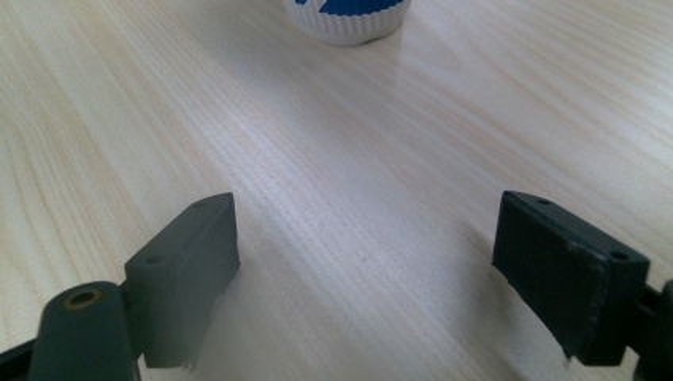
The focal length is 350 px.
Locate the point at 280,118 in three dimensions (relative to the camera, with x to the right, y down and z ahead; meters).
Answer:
(-0.021, -0.028, 0.133)

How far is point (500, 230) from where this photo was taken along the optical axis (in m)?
0.087

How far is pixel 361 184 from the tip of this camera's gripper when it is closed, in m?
0.011

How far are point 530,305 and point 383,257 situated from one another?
0.138 ft

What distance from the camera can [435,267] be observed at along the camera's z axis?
10.5cm

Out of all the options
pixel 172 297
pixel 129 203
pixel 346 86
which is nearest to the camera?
pixel 172 297

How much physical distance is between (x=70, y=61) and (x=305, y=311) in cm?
14.6

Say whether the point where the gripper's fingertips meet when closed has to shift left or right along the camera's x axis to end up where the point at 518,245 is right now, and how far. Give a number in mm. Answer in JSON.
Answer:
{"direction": "right", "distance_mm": 34}

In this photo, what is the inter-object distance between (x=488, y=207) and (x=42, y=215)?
147mm

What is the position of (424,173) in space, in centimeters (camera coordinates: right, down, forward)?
(3.1, -0.6, 12.1)

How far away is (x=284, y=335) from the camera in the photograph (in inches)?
3.76

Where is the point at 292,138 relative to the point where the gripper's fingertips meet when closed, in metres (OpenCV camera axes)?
(-0.025, -0.025, 0.016)

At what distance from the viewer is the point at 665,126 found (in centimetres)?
13.3

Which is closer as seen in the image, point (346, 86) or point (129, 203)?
point (129, 203)

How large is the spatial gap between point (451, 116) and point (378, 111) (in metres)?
0.028

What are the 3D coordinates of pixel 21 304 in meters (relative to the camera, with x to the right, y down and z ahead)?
(-0.090, 0.033, 0.098)

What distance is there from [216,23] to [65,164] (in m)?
0.089

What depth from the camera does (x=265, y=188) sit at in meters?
0.118

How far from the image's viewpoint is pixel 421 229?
4.37 inches

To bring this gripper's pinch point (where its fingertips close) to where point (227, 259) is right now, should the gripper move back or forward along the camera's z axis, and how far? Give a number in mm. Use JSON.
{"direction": "back", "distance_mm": 28}

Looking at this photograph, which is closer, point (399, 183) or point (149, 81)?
point (399, 183)

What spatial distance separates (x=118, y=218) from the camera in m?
0.112

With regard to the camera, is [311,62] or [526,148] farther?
[311,62]

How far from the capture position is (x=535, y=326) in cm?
9.7

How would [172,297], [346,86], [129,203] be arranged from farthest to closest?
1. [346,86]
2. [129,203]
3. [172,297]

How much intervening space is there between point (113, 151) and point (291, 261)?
0.078 meters

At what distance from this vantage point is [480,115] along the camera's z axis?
135mm
